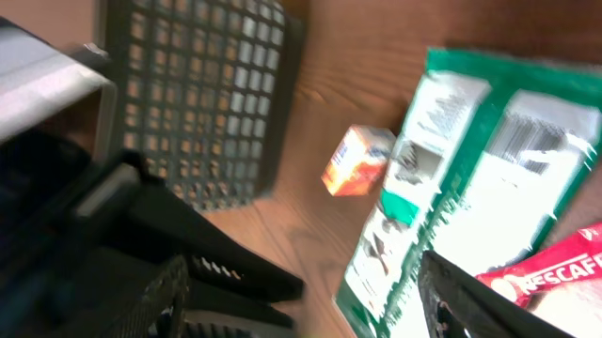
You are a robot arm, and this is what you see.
how far is the green packet at 494,158 away from the gripper tips
18.4 centimeters
